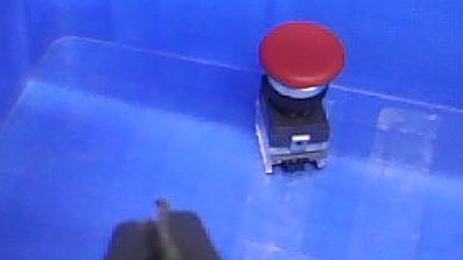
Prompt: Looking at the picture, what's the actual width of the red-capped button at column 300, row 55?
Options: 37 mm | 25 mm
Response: 37 mm

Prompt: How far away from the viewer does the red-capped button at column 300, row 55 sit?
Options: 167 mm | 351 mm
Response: 351 mm

